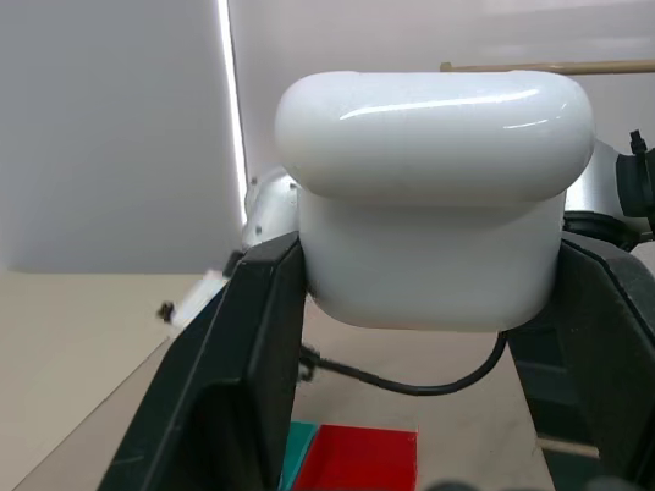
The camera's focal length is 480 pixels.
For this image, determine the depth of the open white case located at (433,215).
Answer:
It's roughly 8.6 centimeters from the lens.
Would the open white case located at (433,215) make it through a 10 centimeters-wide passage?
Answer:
Yes
